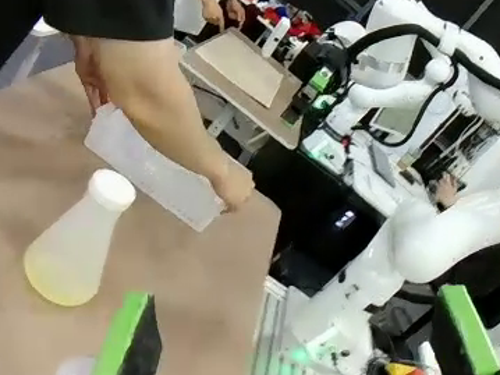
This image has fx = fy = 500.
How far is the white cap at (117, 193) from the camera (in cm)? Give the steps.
True size ≈ 5.1 cm
Opposite edges: (92, 177), (131, 203)
Size in the image = √((131 - 92)² + (203 - 177)²) = 47 px
Distance = focal length × true size / size in the image = 500 × 5.1 / 47 = 54.3 cm
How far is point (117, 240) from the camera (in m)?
0.724
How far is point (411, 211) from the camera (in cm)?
99.8
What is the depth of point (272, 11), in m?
4.228
